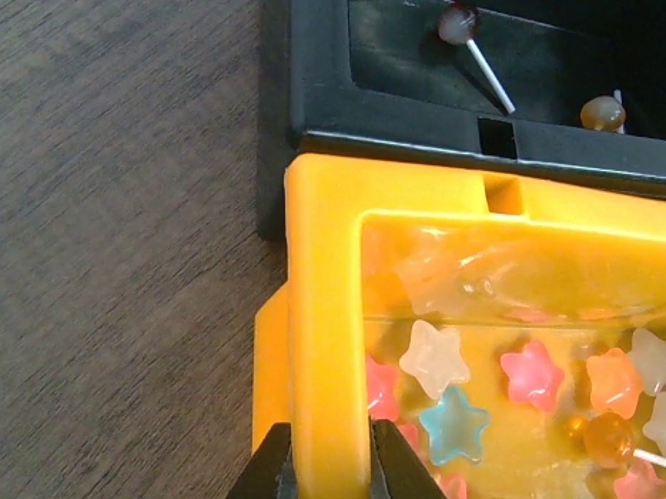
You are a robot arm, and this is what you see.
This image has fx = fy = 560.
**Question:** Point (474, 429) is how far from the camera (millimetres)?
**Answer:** About 155 millimetres.

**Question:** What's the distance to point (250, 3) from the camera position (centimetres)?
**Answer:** That's 18.2 centimetres.

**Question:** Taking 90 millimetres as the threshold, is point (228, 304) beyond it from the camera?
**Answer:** yes

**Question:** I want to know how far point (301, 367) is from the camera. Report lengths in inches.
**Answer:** Its depth is about 3.0 inches.

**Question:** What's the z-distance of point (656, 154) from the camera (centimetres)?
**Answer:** Maybe 10.5 centimetres.

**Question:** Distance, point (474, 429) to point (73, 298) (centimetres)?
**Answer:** roughly 11.2 centimetres

